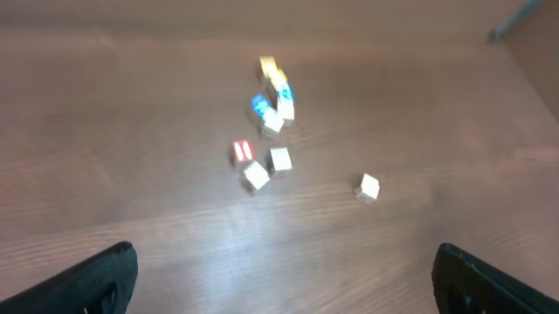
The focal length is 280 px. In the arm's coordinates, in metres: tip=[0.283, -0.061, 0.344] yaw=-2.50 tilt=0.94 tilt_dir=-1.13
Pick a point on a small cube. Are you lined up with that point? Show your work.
Small cube: pixel (368, 190)
Going straight down, the gripper lands at: (211, 286)
Error right in the image ≈ 0.251 m
Error up in the image ≈ 0.158 m
Image right, in the arm's axes = (cos(yaw), sin(yaw)) = (cos(-2.50), sin(-2.50)) = (-0.801, -0.598)
Image up, in the arm's axes = (-sin(yaw), cos(yaw)) = (0.598, -0.801)
Move = error right · image right + error up · image up = 0.251 · (-0.801, -0.598) + 0.158 · (0.598, -0.801) = (-0.107, -0.277) m
Goal = tip + move = (0.283, -0.061) + (-0.107, -0.277) = (0.176, -0.338) m
Length of the move = √((-0.107)² + (-0.277)²) = 0.297 m
Lined up (within 0.02 m)? 0.297 ≥ 0.02, so no
